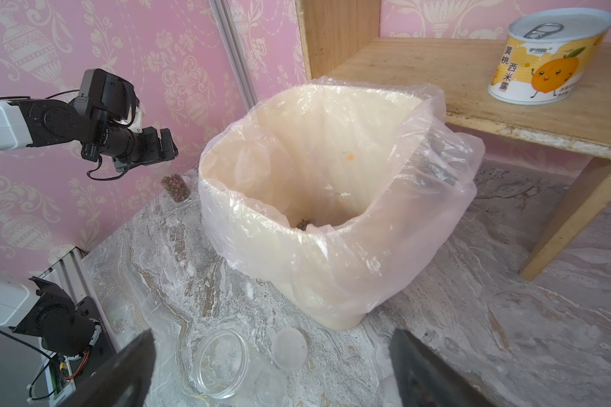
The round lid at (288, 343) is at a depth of 0.380 meters.
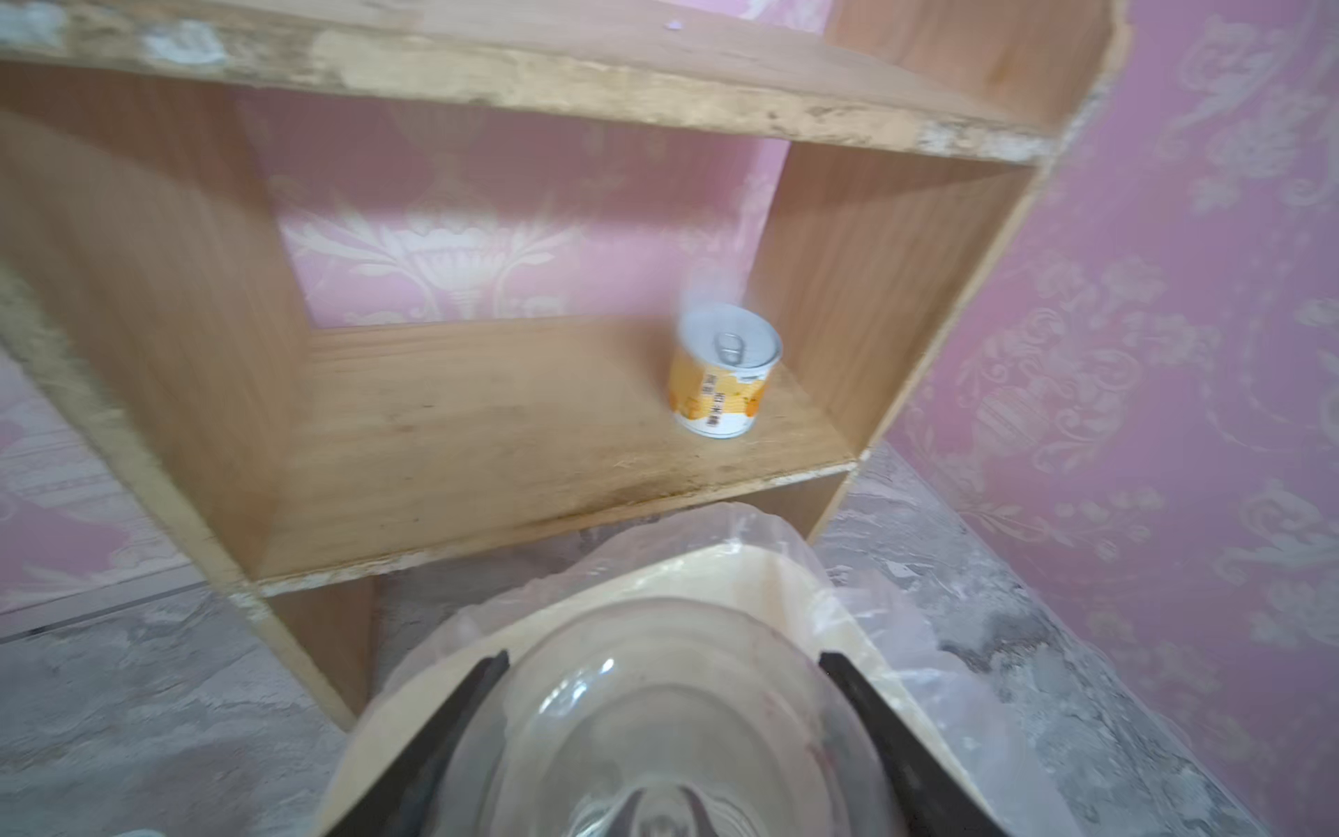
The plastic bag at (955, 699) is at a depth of 0.192 meters.
